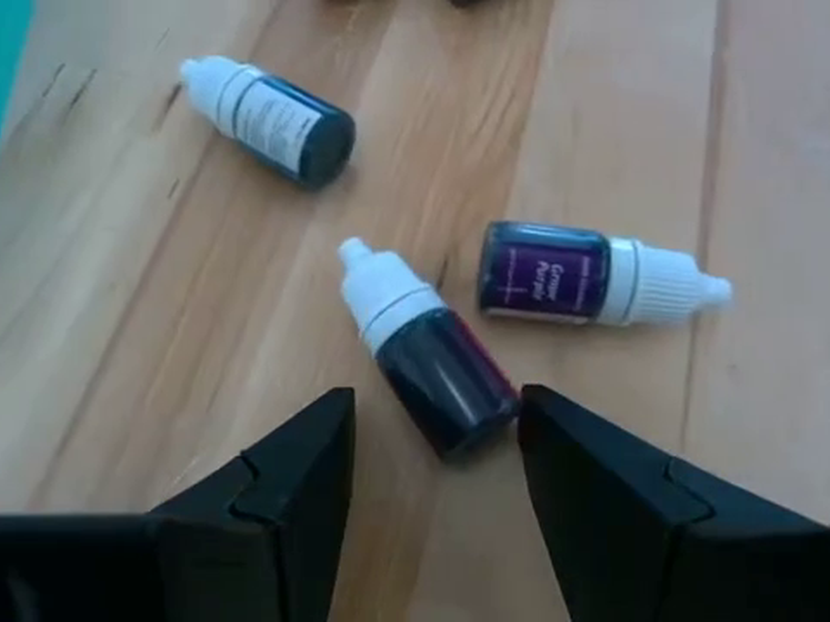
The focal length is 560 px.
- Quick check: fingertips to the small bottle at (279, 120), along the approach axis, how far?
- 3.4 centimeters
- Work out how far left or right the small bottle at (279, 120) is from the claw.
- 3.4 centimeters left
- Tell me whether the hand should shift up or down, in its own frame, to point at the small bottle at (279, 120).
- up
